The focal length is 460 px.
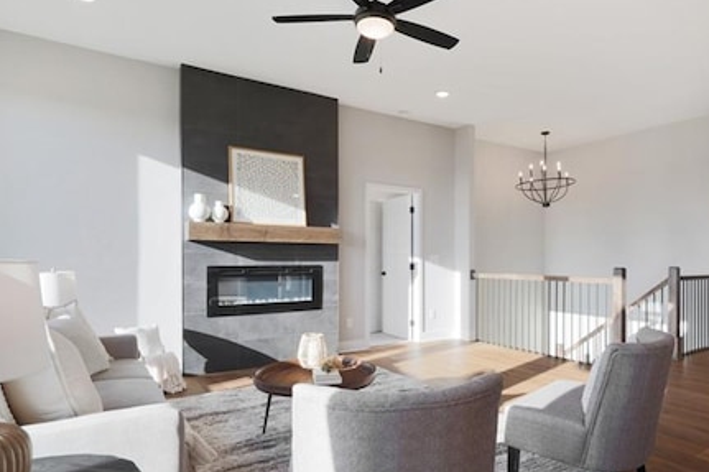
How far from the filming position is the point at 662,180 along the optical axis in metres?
6.02

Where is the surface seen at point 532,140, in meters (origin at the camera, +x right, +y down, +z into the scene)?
(2.89, -1.53, 7.18)

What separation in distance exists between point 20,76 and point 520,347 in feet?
19.4

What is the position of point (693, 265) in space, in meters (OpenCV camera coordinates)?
(4.52, 0.39, 5.58)

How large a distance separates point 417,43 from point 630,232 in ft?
15.1

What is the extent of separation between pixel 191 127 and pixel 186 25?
3.71ft

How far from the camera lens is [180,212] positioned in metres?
4.86

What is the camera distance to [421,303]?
21.2 feet

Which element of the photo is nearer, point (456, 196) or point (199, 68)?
point (199, 68)

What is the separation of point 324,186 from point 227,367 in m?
2.30

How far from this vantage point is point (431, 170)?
662 cm

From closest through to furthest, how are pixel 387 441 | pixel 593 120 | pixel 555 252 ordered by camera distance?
pixel 387 441 < pixel 593 120 < pixel 555 252

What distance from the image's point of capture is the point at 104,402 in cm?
247

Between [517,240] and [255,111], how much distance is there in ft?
15.3

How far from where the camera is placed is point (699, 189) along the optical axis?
217 inches

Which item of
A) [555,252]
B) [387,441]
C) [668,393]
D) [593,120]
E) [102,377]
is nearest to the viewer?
[387,441]

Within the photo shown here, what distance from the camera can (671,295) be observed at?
4.75 metres

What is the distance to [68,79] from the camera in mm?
4528

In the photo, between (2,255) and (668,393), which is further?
(2,255)

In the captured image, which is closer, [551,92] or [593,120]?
[551,92]

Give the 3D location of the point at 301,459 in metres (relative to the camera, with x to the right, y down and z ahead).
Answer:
(-0.15, 0.66, 1.33)

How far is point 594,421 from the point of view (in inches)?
73.2

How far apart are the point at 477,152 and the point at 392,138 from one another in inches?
66.3
